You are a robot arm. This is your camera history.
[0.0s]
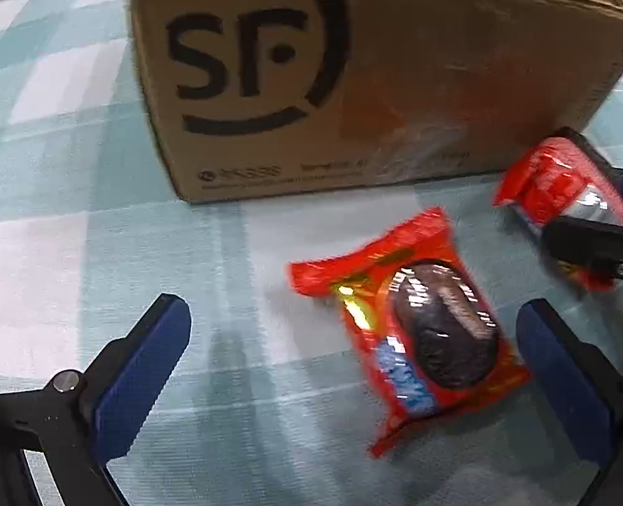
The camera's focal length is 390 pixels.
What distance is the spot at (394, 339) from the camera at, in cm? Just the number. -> 11.6
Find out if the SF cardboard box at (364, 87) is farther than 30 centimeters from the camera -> No
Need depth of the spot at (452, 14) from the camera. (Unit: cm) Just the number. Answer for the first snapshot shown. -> 9.4
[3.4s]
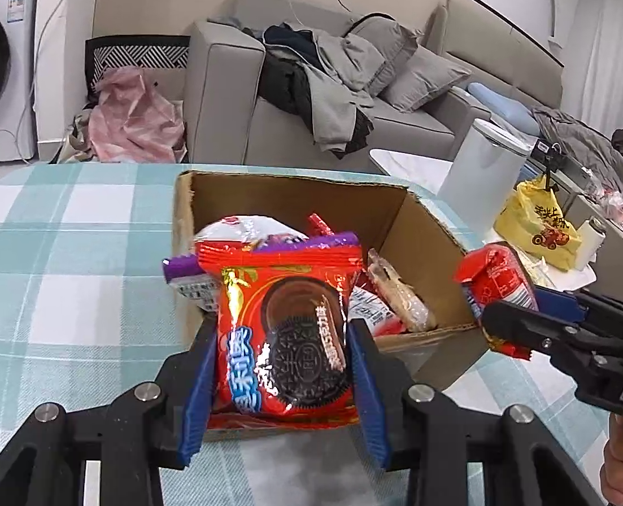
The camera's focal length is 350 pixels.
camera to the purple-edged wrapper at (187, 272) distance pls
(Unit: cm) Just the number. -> 14.6
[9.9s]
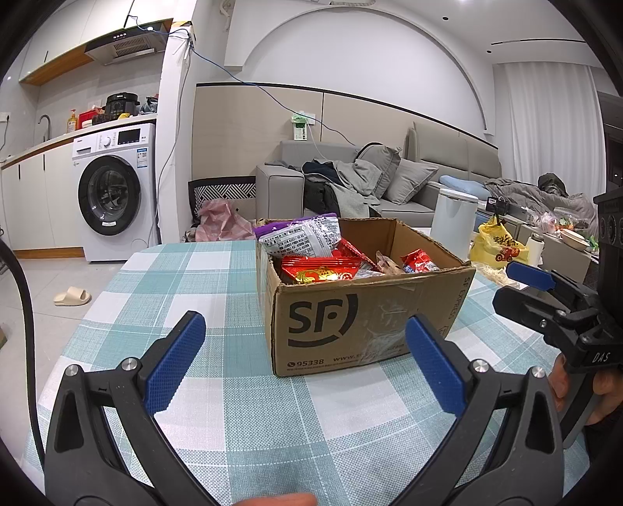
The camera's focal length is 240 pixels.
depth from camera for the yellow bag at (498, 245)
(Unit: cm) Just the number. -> 62.5
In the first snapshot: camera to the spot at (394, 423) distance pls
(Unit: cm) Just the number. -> 11.4
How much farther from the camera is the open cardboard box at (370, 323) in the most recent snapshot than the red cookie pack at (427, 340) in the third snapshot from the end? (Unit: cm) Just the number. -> 7.2
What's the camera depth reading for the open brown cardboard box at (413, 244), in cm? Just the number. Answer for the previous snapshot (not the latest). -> 29.8
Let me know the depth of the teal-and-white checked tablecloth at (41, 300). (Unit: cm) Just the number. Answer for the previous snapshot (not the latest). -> 22.1
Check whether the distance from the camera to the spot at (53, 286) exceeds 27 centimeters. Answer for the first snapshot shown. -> No
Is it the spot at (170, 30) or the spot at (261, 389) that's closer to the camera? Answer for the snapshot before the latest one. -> spot at (261, 389)
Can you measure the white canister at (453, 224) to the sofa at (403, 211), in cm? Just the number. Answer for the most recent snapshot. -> 86.7
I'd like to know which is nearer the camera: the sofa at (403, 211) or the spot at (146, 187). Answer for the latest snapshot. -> spot at (146, 187)
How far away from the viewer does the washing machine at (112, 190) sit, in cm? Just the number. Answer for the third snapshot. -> 112.2
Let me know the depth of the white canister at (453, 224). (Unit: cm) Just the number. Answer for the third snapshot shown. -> 61.1
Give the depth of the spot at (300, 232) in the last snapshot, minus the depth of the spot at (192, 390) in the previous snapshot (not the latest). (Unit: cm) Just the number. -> 12.1
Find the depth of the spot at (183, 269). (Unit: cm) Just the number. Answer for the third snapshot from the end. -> 15.1
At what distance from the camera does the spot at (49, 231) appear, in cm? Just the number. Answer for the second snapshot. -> 27.7
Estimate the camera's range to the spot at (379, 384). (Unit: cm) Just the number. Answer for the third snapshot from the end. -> 11.4
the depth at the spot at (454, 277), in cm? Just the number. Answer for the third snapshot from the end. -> 12.7
